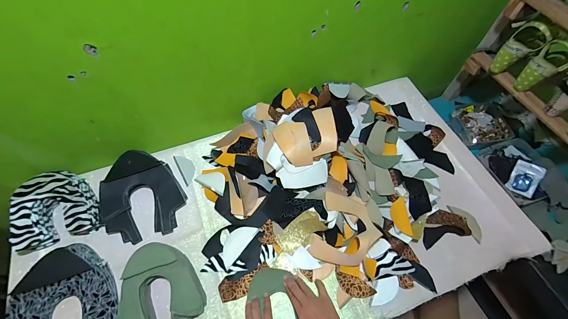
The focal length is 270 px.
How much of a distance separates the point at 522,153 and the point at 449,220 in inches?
17.92

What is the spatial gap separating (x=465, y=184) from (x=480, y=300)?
852 mm

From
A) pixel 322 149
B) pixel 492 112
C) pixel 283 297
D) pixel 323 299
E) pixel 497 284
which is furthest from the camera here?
pixel 497 284

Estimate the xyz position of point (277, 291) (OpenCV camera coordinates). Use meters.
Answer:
(-0.014, 0.298, 0.602)

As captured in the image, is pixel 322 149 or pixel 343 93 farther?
pixel 343 93

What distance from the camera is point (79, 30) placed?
0.454 metres

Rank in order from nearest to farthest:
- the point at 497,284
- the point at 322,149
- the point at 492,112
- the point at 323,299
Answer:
1. the point at 323,299
2. the point at 322,149
3. the point at 492,112
4. the point at 497,284

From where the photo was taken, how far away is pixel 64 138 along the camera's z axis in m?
0.621

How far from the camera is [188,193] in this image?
704 mm

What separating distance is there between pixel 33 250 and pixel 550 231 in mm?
1379

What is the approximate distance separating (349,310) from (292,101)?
1.765 feet

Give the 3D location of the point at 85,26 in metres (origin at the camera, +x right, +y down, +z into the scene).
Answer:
(-0.339, -0.228, 0.456)

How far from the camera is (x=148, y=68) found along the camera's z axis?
0.567 meters

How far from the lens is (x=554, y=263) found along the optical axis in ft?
2.385

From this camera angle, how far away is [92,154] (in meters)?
0.686

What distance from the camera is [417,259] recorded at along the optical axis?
0.632 m

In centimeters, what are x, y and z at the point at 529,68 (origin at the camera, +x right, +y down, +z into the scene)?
(62.4, -23.1, 67.7)

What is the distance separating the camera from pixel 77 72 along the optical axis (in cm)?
50.0

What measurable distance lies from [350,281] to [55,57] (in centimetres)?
72.5

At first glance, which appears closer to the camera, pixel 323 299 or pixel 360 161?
pixel 323 299

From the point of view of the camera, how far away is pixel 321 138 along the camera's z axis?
67.3cm

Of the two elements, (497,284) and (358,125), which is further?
(497,284)

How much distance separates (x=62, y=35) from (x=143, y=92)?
0.168 metres
